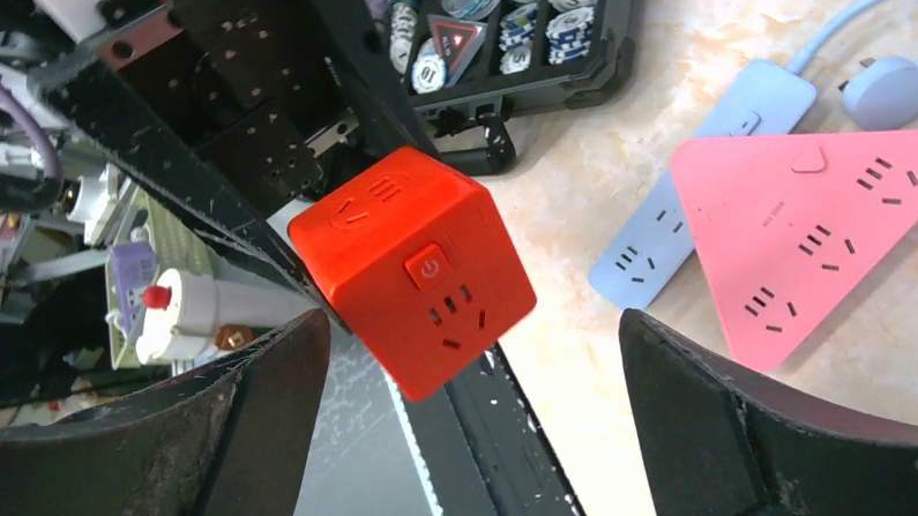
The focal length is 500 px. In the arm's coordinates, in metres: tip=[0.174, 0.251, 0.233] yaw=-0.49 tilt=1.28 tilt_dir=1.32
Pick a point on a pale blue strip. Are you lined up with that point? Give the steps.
Pale blue strip: pixel (668, 221)
Going straight down, the gripper lands at: (698, 370)
Error right in the picture ≈ 0.003 m
Error up in the picture ≈ 0.090 m
Picture right, in the arm's axes = (cos(yaw), sin(yaw)) = (cos(-0.49), sin(-0.49)) = (0.882, -0.471)
Picture up, in the arm's axes = (-sin(yaw), cos(yaw)) = (0.471, 0.882)
Move = error right * picture right + error up * picture up = 0.003 * (0.882, -0.471) + 0.090 * (0.471, 0.882) = (0.045, 0.078) m
Target = tip + move = (0.174, 0.251) + (0.045, 0.078) = (0.219, 0.329) m
Length of the move = sqrt(0.045^2 + 0.078^2) = 0.090 m
Lined up (within 0.02 m)? 0.090 >= 0.02, so no
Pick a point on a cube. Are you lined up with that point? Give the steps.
Cube: pixel (416, 269)
Going straight down, the gripper lands at: (698, 370)
Error right in the picture ≈ -0.011 m
Error up in the picture ≈ 0.014 m
Picture right, in the arm's axes = (cos(yaw), sin(yaw)) = (cos(-0.49), sin(-0.49)) = (0.882, -0.471)
Picture up, in the arm's axes = (-sin(yaw), cos(yaw)) = (0.471, 0.882)
Move = error right * picture right + error up * picture up = -0.011 * (0.882, -0.471) + 0.014 * (0.471, 0.882) = (-0.003, 0.018) m
Target = tip + move = (0.174, 0.251) + (-0.003, 0.018) = (0.171, 0.269) m
Length of the move = sqrt((-0.003)^2 + 0.018^2) = 0.018 m
Lined up (within 0.02 m)? 0.018 < 0.02, so yes
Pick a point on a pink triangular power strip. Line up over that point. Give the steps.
Pink triangular power strip: pixel (820, 234)
Going straight down, the gripper lands at: (698, 370)
Error right in the picture ≈ 0.081 m
Error up in the picture ≈ 0.060 m
Picture right, in the arm's axes = (cos(yaw), sin(yaw)) = (cos(-0.49), sin(-0.49)) = (0.882, -0.471)
Picture up, in the arm's axes = (-sin(yaw), cos(yaw)) = (0.471, 0.882)
Move = error right * picture right + error up * picture up = 0.081 * (0.882, -0.471) + 0.060 * (0.471, 0.882) = (0.100, 0.015) m
Target = tip + move = (0.174, 0.251) + (0.100, 0.015) = (0.274, 0.266) m
Length of the move = sqrt(0.100^2 + 0.015^2) = 0.101 m
Lined up before moving (within 0.02 m)? 0.101 >= 0.02, so no
